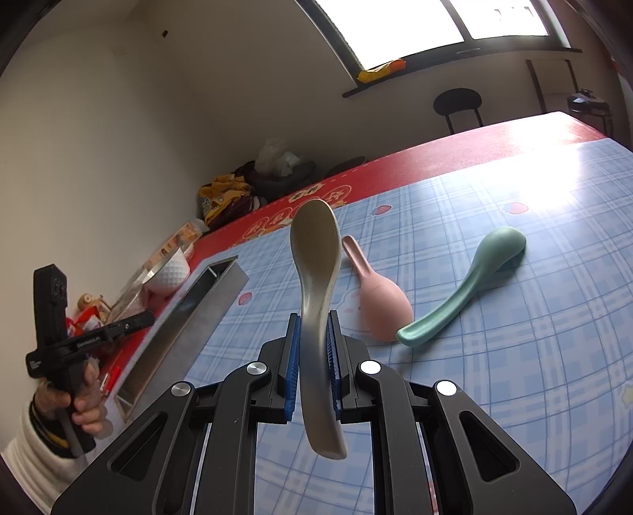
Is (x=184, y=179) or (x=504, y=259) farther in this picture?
(x=184, y=179)

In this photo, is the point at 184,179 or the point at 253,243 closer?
the point at 253,243

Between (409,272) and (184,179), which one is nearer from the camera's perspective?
(409,272)

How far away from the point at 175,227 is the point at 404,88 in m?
1.246

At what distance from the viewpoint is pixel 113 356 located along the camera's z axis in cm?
47.6

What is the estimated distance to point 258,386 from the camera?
70 mm

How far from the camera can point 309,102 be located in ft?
3.476

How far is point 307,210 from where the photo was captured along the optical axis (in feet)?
0.501

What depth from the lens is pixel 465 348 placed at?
0.412 feet

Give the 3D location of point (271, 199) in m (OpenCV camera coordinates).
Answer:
(-0.189, -0.302, 1.114)

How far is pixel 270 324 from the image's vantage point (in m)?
0.252

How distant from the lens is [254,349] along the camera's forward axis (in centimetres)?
23.3

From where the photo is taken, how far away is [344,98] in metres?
1.002

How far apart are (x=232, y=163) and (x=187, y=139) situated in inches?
13.23

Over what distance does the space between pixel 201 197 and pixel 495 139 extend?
1.189m

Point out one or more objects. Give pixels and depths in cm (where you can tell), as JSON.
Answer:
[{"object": "beige spoon", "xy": [317, 254], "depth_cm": 13.9}, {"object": "tray", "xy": [186, 321]}, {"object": "green spoon", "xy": [467, 293], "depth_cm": 14.8}, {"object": "pink spoon", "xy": [380, 305], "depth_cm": 17.2}]

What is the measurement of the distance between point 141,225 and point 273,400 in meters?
1.060

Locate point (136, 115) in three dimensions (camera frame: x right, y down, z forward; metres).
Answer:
(-0.876, -0.739, 0.812)
